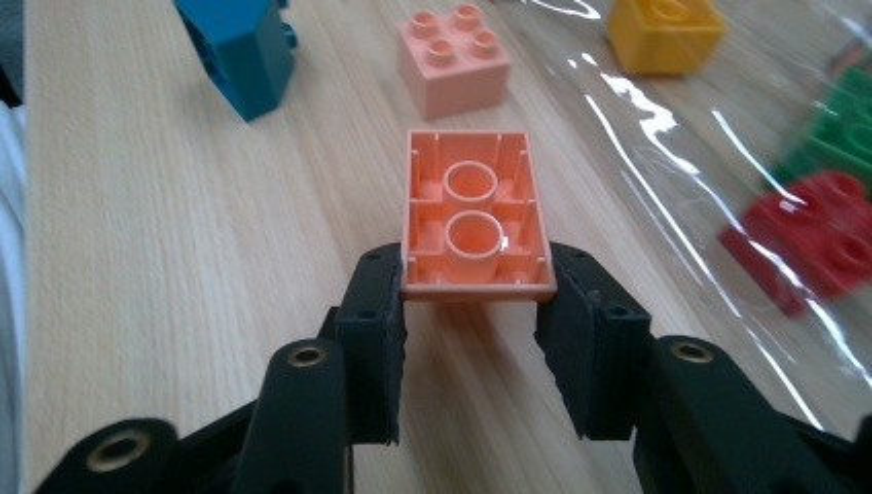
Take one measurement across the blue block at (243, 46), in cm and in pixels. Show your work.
Physical span: about 3.4 cm
Opposite edges: (202, 65), (287, 27)
Span in the image = sqrt((287 - 202)^2 + (65 - 27)^2) = 93 px
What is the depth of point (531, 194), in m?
0.088
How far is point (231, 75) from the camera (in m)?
0.140
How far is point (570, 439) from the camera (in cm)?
11.1
